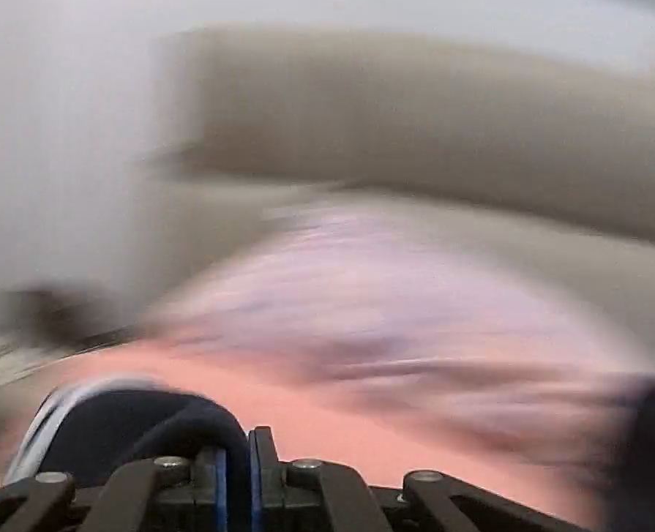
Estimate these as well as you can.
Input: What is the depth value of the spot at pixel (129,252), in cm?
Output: about 111.5 cm
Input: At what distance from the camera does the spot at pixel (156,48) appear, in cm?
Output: about 99.1 cm
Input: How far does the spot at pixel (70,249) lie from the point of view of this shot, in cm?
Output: about 112.8 cm
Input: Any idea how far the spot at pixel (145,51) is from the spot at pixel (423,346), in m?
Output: about 0.867 m
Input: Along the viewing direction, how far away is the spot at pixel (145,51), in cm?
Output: about 99.3 cm
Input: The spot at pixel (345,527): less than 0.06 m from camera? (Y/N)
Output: N
